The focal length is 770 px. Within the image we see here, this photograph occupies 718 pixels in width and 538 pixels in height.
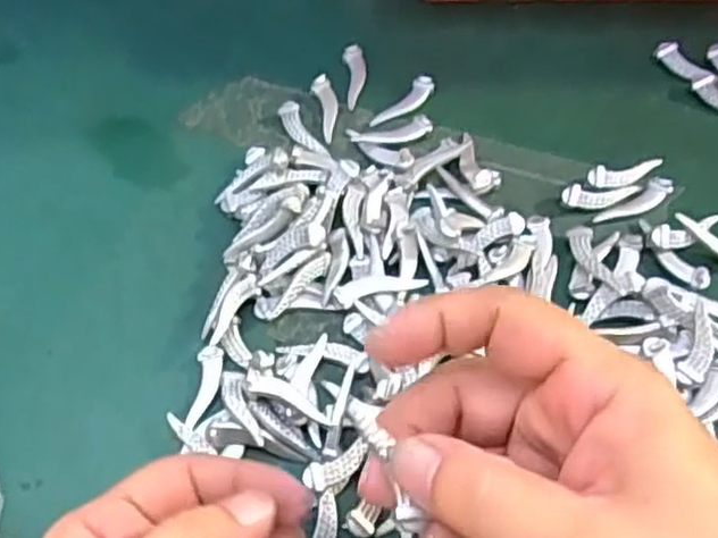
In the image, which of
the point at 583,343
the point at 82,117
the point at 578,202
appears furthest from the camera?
the point at 82,117

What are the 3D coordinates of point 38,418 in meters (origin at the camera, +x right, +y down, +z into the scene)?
(-0.127, 0.059, 0.300)

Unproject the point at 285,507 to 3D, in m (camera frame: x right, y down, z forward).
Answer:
(-0.022, 0.070, 0.224)

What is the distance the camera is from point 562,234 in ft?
1.106

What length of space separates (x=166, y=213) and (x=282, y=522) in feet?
0.573

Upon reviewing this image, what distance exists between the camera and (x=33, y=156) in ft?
1.223

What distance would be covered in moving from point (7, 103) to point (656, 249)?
1.067 ft

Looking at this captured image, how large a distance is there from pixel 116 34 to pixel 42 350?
19.2 cm

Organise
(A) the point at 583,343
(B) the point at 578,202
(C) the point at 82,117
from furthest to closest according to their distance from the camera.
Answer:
(C) the point at 82,117, (B) the point at 578,202, (A) the point at 583,343

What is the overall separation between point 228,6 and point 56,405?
0.789 feet

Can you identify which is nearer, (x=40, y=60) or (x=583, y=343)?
(x=583, y=343)

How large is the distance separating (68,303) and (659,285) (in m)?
0.246

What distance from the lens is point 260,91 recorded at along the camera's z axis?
0.390m

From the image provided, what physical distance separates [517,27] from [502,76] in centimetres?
3.6

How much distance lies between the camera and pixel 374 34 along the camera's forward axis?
0.407 meters

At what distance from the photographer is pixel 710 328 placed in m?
0.303

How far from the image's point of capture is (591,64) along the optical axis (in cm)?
39.4

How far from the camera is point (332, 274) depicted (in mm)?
327

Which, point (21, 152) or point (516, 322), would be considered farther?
point (21, 152)

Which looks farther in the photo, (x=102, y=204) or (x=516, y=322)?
(x=102, y=204)

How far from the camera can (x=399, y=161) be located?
356 mm

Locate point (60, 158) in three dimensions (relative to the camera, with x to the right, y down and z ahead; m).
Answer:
(-0.146, -0.054, 0.371)

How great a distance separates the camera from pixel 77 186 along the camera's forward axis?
361mm
